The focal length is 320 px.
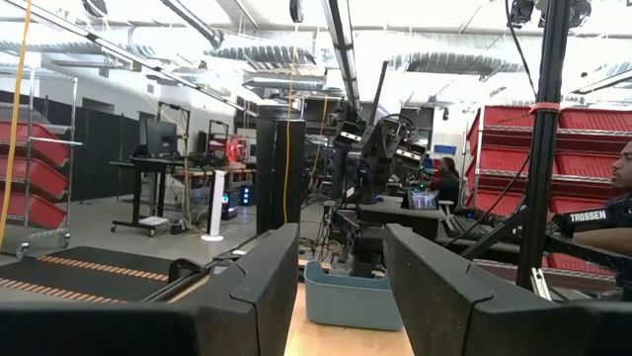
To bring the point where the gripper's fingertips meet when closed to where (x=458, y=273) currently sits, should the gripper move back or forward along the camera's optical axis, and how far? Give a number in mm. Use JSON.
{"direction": "back", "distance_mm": 41}

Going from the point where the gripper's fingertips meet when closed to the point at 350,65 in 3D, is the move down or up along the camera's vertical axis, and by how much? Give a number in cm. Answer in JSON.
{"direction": "up", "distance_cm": 135.7}

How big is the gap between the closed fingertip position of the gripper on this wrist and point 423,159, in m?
0.562

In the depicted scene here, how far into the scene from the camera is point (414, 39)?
4150 millimetres

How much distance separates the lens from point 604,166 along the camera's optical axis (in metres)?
2.877

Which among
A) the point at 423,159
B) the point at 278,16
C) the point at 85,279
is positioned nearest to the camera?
the point at 423,159

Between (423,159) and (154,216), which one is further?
(154,216)

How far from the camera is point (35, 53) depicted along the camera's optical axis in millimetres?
4392

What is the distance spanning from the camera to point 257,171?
17.183 ft

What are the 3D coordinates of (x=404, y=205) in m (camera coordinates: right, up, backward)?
(0.345, -0.096, -1.293)

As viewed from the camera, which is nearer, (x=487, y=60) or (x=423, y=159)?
(x=423, y=159)

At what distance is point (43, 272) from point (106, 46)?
2.971m

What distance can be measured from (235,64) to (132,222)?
2972mm

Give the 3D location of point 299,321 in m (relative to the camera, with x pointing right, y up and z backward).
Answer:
(-0.035, -0.254, -0.577)

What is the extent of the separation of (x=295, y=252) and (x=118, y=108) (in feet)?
19.017

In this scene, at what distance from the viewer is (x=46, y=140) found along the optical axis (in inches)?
128.65

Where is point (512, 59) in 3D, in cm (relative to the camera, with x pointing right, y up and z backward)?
(238.7, 149.9, -391.8)

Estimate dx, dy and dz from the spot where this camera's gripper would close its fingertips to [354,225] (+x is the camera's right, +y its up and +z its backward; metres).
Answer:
(0.075, -0.088, -0.663)

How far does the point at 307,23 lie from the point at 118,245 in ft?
12.206

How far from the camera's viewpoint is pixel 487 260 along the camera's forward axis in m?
1.095

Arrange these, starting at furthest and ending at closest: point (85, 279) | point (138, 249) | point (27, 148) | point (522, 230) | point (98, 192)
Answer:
point (98, 192) → point (138, 249) → point (27, 148) → point (85, 279) → point (522, 230)

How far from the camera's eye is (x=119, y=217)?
16.530 ft

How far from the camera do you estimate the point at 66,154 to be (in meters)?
3.495

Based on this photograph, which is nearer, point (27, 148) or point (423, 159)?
point (423, 159)

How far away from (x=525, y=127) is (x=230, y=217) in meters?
4.730

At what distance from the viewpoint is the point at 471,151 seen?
10.522 ft

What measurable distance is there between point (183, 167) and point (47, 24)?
7.940 feet
